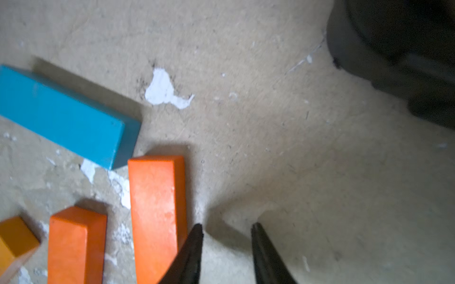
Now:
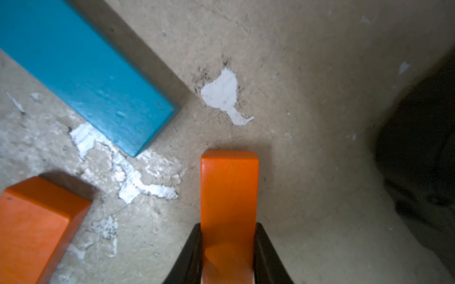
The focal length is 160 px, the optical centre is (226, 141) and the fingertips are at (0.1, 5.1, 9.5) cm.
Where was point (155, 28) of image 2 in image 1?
[101, 71]
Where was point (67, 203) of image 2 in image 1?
[88, 218]
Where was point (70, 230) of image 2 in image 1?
[96, 239]
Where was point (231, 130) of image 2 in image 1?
[180, 115]
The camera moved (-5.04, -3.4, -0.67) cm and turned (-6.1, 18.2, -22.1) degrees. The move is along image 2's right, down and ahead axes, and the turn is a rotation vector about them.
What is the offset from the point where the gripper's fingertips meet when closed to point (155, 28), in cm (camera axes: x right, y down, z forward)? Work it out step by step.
In image 1: (101, 71)
Lens distortion: small
Corrected for the turn = (101, 71) rotated by (6.1, -18.2, 22.1) degrees = (36, -59)
Shift in x = 36 - 155 = -119 px
Pixels from centre = 36 - 226 = -190 px
Depth = (focal length * move right - pixels from centre * move ahead) / shift = (160 * (-5.04) - (-190) * (-0.67)) / (-119) = (-806.4 - 127.3) / (-119) = -933.7 / (-119) = 7.8 cm
Right of the camera ~ -3.5 cm
Down from the camera ~ -5.1 cm
Offset = (right, down, depth) - fingertips = (-3.5, -5.1, 7.8) - (0.1, 5.1, 9.5) = (-3.6, -10.2, -1.7) cm
Between the fingers? no
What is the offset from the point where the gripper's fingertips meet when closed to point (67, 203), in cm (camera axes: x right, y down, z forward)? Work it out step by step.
In image 1: (88, 218)
Lens distortion: small
Corrected for the turn = (88, 218) rotated by (6.1, -18.2, 22.1) degrees = (-60, 136)
Shift in x = -60 - 67 = -127 px
Pixels from centre = -60 - 226 = -286 px
Depth = (focal length * move right - pixels from centre * move ahead) / shift = (160 * (-5.04) - (-286) * (-0.67)) / (-127) = (-806.4 - 191.62) / (-127) = -998.02 / (-127) = 7.9 cm
Right of the camera = (x - centre x) * depth / focal length = (67 - 226) * 7.9 / 160 = -7.9 cm
Down from the camera = (y - centre y) * depth / focal length = (203 - 141) * 7.9 / 160 = 3.1 cm
Offset = (right, down, depth) - fingertips = (-7.9, 3.1, 7.9) - (0.1, 5.1, 9.5) = (-8.0, -2.0, -1.6) cm
Between the fingers? no
